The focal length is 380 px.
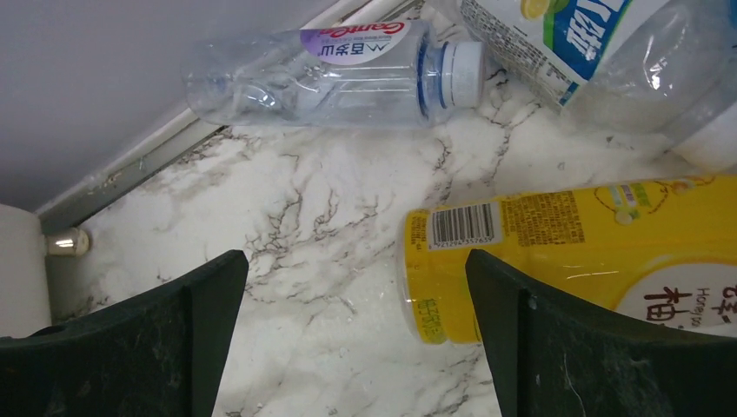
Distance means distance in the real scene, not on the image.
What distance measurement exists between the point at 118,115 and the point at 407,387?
28.2cm

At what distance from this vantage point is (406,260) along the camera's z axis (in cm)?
17.3

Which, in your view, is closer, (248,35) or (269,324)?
(248,35)

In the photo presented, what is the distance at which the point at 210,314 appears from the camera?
116 millimetres

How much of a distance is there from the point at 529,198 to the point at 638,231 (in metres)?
0.043

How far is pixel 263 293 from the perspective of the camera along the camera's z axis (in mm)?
268

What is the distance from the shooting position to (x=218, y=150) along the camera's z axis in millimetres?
287

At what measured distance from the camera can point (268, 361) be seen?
264 millimetres

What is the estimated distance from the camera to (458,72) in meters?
0.182

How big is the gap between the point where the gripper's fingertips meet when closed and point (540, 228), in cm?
7.7

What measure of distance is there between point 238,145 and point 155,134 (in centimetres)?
8.6

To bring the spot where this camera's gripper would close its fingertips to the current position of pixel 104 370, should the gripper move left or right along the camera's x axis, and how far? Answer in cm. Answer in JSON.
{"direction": "left", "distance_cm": 4.3}

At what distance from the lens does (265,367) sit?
10.45 inches

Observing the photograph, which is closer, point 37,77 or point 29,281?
point 37,77

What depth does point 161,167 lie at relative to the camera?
0.307m

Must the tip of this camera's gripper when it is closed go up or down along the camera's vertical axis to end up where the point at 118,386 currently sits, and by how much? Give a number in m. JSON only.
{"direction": "down", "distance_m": 0.017}

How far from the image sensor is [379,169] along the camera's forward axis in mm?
240

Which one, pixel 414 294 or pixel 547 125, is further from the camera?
pixel 547 125

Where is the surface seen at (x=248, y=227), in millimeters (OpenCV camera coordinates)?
(-90, 12, 274)

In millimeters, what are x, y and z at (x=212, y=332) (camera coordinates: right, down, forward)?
(-50, 38, 117)

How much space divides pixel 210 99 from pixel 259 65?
40 millimetres

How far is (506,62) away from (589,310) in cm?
13.6

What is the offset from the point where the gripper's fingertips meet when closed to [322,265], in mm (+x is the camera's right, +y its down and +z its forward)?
(-25, 18, 103)

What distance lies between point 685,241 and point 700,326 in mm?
33

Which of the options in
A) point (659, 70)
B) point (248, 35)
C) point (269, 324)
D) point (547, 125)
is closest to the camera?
point (659, 70)

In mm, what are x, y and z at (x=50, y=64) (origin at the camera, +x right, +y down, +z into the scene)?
(-186, -85, 216)

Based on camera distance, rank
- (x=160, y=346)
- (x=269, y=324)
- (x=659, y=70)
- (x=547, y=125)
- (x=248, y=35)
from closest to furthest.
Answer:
(x=160, y=346) < (x=659, y=70) < (x=547, y=125) < (x=248, y=35) < (x=269, y=324)
